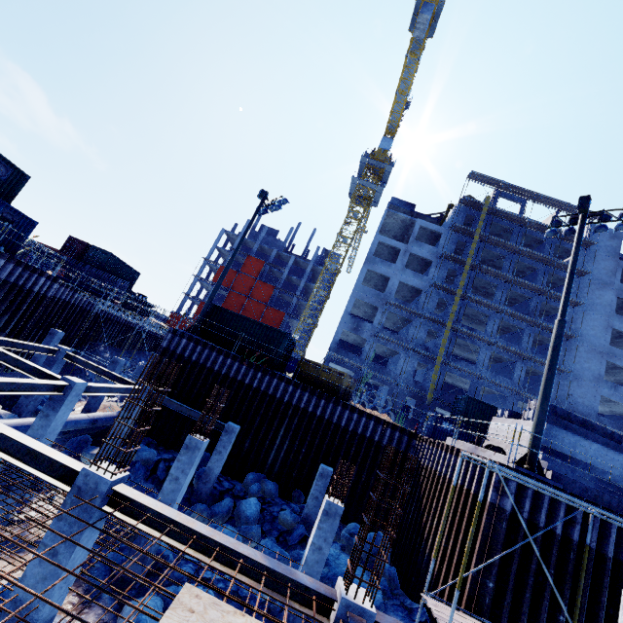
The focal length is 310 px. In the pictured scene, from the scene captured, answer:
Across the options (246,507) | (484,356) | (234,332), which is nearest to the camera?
(246,507)

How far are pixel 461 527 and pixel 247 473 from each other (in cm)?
1075

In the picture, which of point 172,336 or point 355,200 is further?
point 355,200

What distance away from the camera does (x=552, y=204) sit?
38688 millimetres

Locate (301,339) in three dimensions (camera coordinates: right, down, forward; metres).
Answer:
(-1.94, 5.27, 59.12)

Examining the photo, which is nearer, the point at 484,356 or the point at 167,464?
the point at 167,464

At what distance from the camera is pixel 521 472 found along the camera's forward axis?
9.77m

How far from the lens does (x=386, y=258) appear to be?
42281 millimetres

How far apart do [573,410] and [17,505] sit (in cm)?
4420

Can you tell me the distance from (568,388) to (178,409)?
38.8m

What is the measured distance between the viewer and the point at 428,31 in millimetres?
40281

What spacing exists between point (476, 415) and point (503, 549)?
20949mm

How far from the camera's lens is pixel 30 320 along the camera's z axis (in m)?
18.9

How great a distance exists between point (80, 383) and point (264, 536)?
9.84 meters

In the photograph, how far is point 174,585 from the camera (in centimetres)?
995

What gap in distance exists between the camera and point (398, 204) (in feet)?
145

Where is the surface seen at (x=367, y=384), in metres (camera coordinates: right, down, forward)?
(7.43, 9.63, 41.38)

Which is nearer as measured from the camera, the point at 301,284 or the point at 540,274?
the point at 540,274

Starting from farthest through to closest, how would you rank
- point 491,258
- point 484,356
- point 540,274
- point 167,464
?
1. point 491,258
2. point 540,274
3. point 484,356
4. point 167,464

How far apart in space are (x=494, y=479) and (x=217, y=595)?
951 cm

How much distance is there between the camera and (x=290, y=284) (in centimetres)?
6638

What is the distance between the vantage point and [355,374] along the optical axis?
3384cm

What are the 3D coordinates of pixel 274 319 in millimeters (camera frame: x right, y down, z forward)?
(-6808, 1543, 58094)
